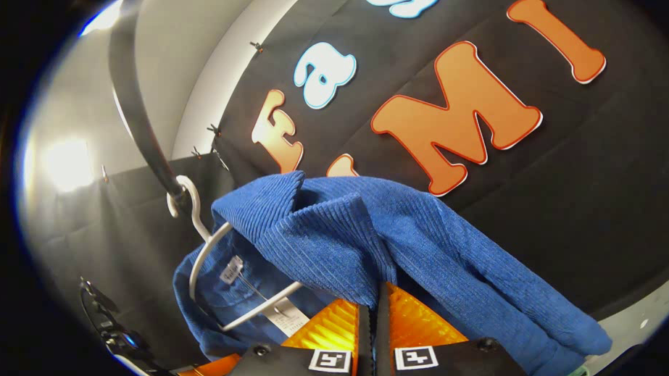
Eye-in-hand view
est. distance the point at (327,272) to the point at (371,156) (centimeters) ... 59.8
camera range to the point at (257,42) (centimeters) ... 85.2
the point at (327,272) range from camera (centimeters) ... 13.0
